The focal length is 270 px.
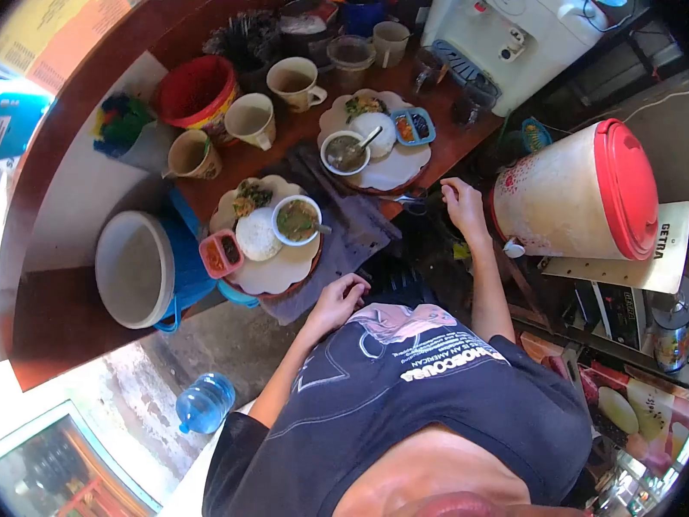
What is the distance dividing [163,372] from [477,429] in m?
1.816

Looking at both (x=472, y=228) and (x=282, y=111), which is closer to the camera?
(x=472, y=228)

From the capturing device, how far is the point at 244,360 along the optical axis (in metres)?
1.380

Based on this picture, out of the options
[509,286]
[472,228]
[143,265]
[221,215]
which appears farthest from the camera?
[509,286]

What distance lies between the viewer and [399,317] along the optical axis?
1.348 ft

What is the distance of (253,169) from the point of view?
0.547 m

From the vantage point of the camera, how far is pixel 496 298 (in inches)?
14.75

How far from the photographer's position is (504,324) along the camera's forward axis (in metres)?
0.367

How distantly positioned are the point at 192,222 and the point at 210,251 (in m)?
0.121

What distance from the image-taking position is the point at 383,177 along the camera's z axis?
1.681 feet

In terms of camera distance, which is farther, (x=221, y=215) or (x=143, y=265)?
(x=143, y=265)

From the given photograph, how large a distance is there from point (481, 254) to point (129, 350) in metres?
1.787

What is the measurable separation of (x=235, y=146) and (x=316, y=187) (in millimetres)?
226

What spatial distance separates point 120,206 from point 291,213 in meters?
0.536

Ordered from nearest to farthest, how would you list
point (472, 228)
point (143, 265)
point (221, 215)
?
1. point (472, 228)
2. point (221, 215)
3. point (143, 265)

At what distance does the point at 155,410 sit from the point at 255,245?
1.423 m

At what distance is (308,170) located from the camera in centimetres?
52.8

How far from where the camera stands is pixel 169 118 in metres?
0.357

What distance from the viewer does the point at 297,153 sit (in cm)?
52.9

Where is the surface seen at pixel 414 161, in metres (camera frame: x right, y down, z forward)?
(0.146, -0.200, 0.511)

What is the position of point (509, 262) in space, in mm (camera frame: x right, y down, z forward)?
(475, 10, 658)

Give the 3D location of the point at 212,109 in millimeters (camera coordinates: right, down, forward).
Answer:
(-232, -269, 375)
